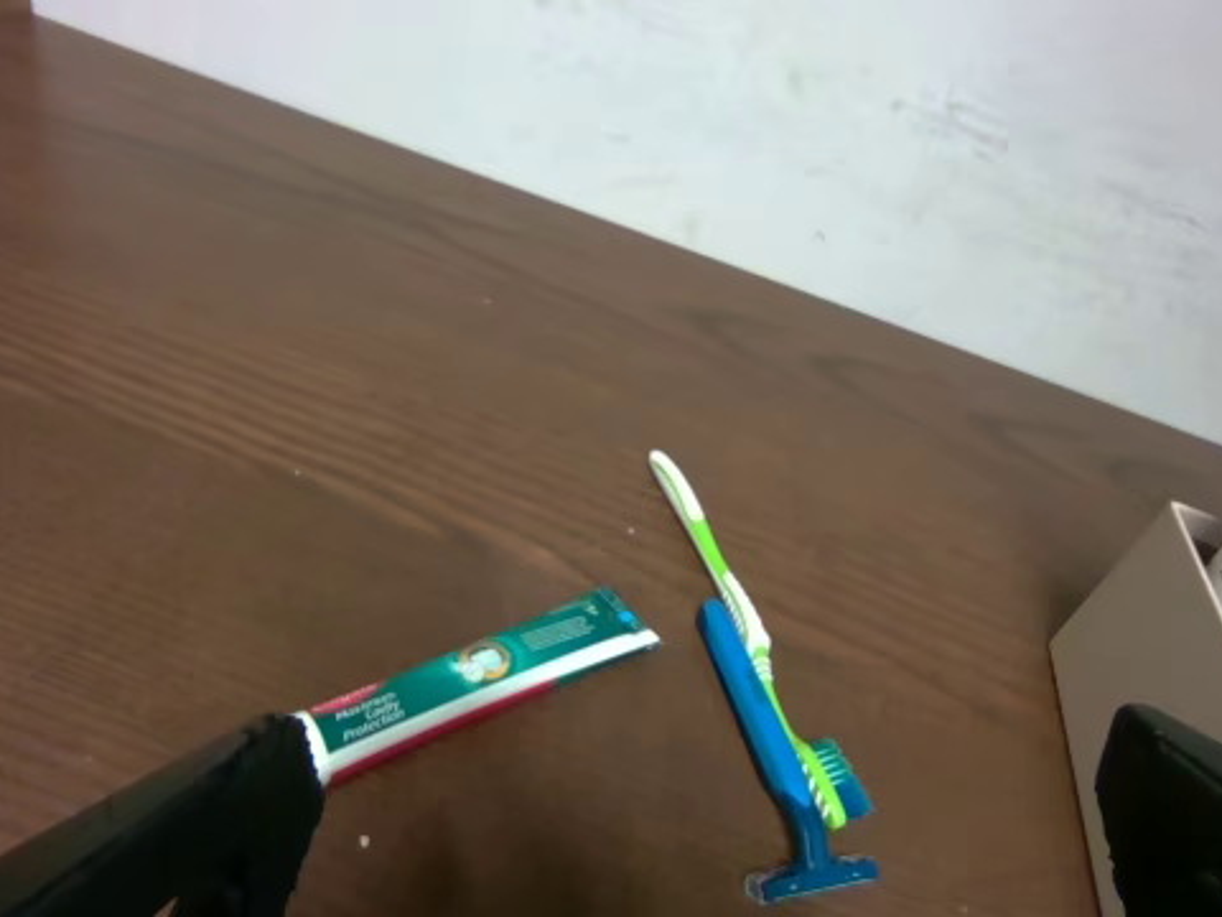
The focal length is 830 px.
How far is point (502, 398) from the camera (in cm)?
39.9
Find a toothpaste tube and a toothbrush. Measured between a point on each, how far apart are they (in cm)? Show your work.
Toothpaste tube: pixel (403, 711), depth ≈ 23.7 cm
Toothbrush: pixel (831, 780), depth ≈ 27.3 cm
Gap across the image ≈ 13.3 cm
Depth gap = 27.3 - 23.7 = 3.6 cm
Total distance = sqrt(gap across the image^2 + depth gap^2) = sqrt(13.3^2 + 3.6^2) = 13.8 cm
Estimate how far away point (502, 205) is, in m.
0.564
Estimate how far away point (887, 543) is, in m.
0.403
